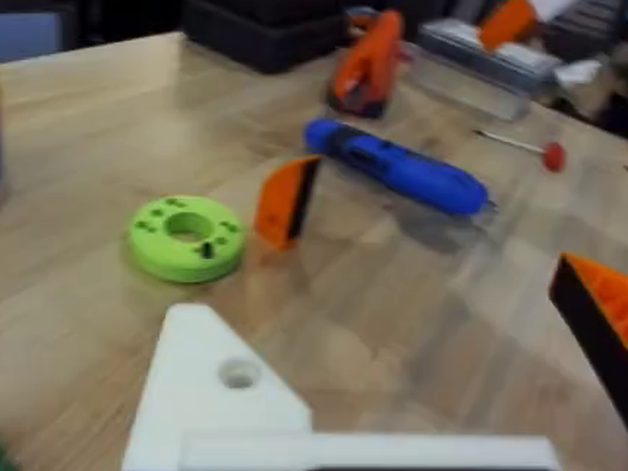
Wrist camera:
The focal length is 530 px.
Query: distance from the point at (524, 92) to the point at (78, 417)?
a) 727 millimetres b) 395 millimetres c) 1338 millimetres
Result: a
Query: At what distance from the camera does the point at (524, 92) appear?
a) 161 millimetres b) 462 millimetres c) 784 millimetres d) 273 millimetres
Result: c
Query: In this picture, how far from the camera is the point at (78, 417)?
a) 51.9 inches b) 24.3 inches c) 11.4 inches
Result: c
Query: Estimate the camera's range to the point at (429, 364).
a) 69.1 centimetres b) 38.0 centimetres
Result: b
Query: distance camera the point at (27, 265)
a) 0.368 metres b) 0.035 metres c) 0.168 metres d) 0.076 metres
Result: a
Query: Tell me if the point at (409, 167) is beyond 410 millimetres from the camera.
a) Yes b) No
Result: a
